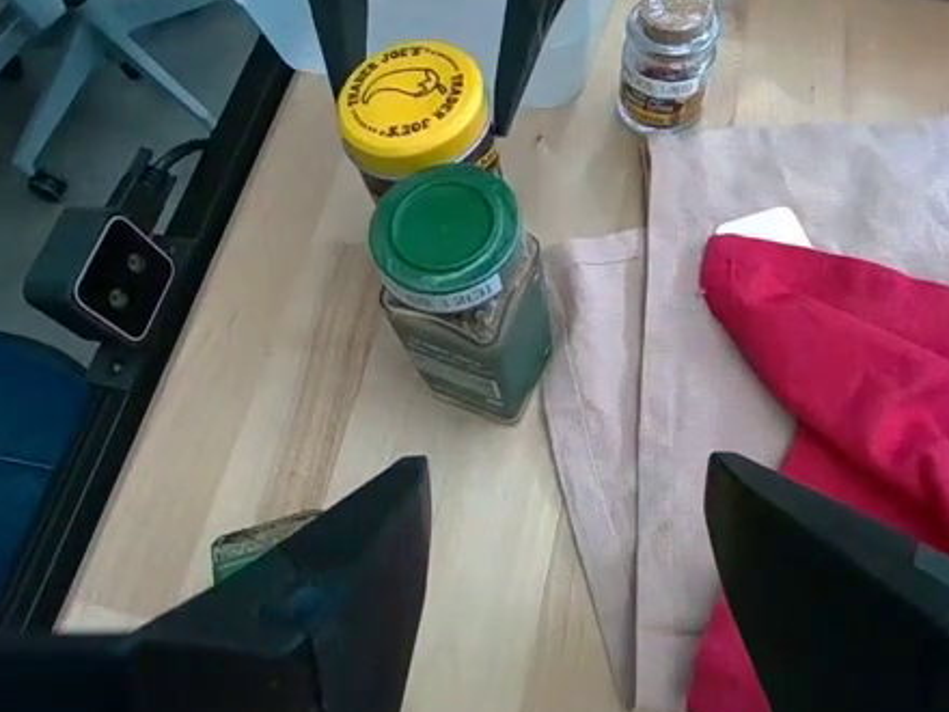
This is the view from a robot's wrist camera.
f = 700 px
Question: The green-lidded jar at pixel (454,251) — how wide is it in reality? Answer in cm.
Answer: Probably around 5.1 centimeters.

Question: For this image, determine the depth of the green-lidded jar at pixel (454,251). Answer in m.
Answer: 0.198 meters.

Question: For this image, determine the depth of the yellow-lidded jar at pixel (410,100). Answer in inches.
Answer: I'd estimate 8.5 inches.

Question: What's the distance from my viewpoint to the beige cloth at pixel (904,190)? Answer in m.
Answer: Somewhere near 0.305 meters.

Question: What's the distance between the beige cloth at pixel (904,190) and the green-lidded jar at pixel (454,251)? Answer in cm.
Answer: It comes to 22.3 centimeters.

